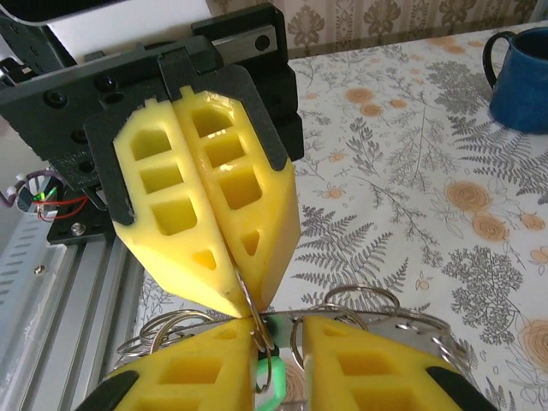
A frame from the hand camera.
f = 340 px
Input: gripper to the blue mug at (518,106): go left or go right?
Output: right
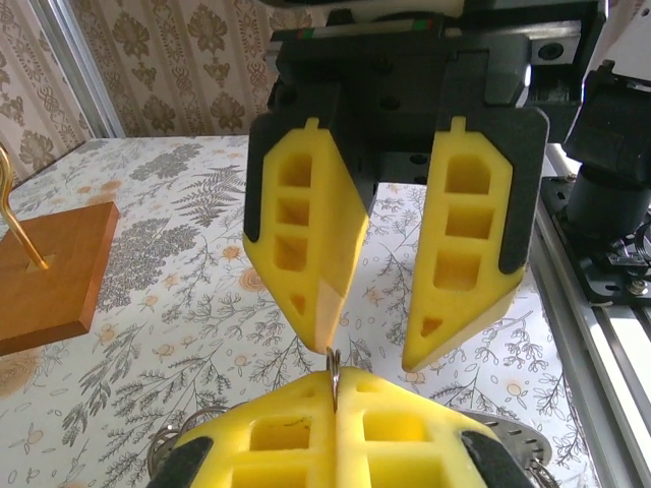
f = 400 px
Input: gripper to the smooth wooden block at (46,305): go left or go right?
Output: left
